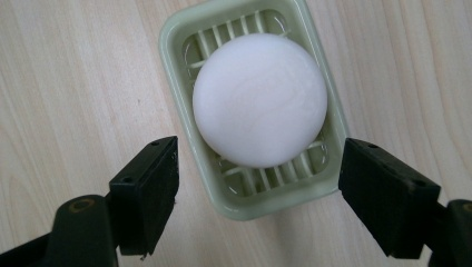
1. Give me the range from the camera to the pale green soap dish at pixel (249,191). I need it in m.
0.147 metres
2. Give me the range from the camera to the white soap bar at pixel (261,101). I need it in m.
0.110 metres
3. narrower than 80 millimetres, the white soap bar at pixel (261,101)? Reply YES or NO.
YES
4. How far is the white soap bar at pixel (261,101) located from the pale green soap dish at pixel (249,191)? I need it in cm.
6.2 centimetres
